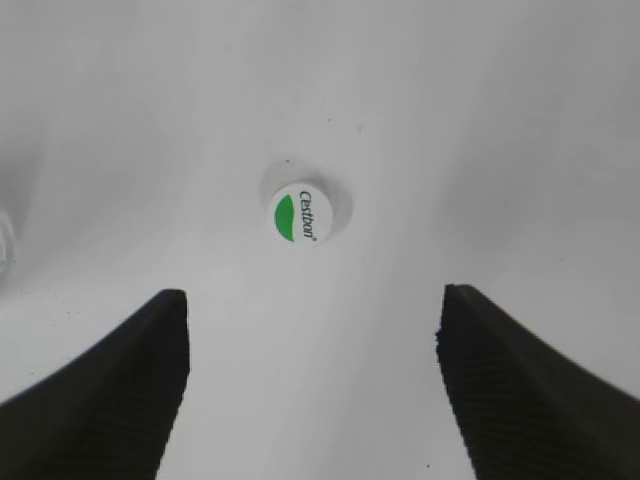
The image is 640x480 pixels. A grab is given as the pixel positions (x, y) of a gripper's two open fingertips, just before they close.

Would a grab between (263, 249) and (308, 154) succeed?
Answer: Yes

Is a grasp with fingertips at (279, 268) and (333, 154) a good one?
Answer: Yes

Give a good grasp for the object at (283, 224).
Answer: [[244, 205], [357, 215]]

